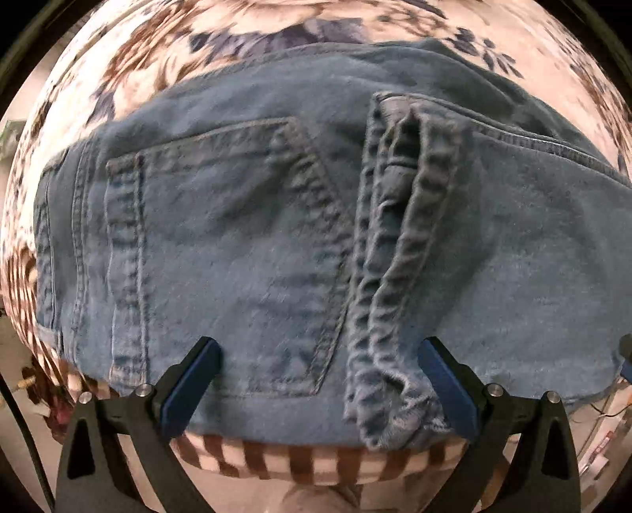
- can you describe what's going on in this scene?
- a folded piece of blue denim clothing is lying on a floral fabric surface with a brown and white checked edge. two black gripper fingers with dark blue pads reach in from the bottom of the view. some blurry clutter is visible around the edges.
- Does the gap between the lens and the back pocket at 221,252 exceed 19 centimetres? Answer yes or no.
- no
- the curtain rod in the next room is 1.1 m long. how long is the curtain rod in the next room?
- 1.1 m long
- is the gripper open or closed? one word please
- open
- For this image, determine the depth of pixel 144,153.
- 11.0 centimetres
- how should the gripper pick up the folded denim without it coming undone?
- pinch through all the folded layers at once and lift slowly so it stays folded.
